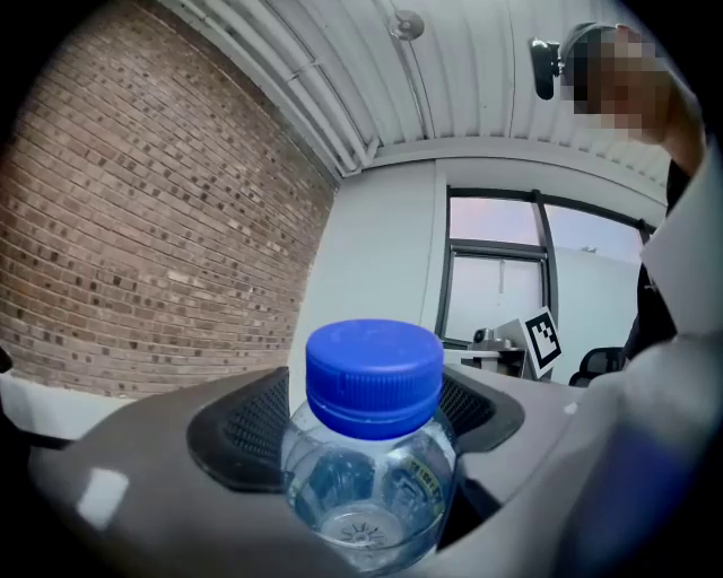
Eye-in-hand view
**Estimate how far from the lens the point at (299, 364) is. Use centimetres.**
137.4

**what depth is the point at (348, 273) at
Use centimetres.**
142.7

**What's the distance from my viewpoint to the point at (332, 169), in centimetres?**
164.7

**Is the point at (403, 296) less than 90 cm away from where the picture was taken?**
no

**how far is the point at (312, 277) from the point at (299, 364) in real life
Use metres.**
0.801

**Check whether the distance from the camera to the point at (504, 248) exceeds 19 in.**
yes

